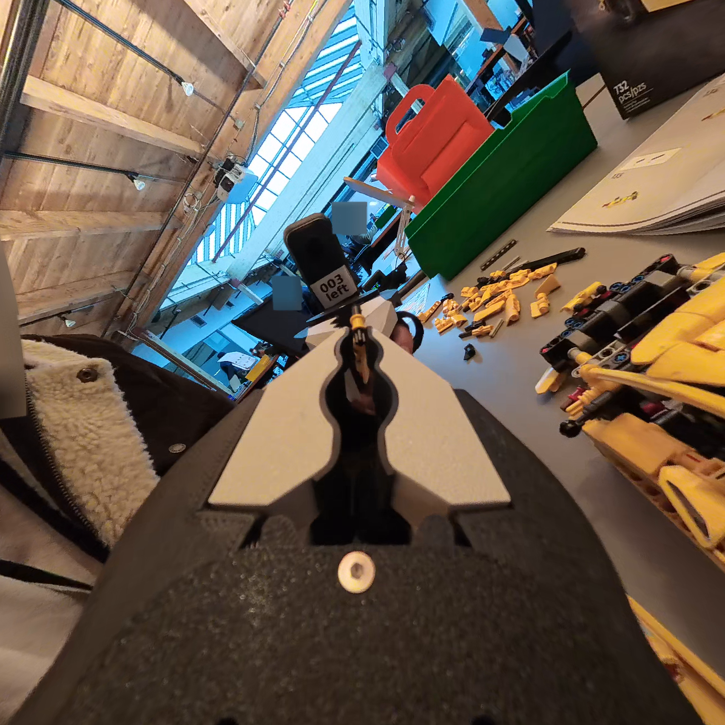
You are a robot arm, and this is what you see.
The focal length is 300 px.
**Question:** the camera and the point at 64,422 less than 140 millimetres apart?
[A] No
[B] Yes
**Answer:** [A] No

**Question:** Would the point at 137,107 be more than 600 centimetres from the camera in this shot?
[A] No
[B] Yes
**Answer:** [A] No

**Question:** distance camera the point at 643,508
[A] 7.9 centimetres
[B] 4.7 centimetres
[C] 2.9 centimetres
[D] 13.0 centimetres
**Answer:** [D] 13.0 centimetres

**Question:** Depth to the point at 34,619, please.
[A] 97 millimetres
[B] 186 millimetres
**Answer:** [B] 186 millimetres

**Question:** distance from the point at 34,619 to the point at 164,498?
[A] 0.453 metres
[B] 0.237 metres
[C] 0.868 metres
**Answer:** [B] 0.237 metres

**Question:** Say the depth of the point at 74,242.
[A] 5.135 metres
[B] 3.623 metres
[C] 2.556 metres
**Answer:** [B] 3.623 metres

